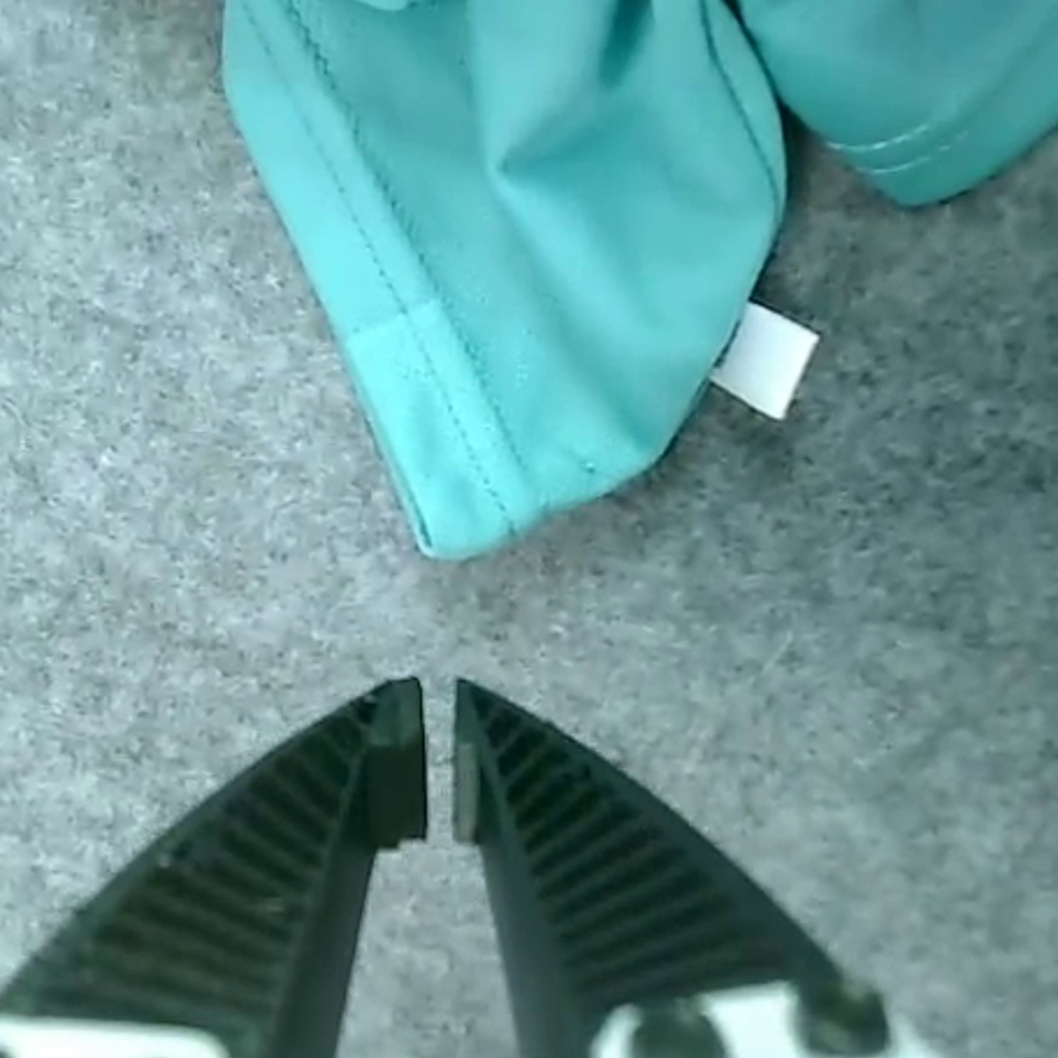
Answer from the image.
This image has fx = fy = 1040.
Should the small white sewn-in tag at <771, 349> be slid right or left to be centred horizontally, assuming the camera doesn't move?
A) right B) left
B
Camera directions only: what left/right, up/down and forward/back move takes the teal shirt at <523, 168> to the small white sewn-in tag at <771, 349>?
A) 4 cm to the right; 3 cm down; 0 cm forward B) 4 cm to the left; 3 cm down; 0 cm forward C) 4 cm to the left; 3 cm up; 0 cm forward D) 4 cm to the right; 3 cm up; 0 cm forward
A
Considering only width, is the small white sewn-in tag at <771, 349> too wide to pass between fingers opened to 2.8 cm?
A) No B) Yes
A
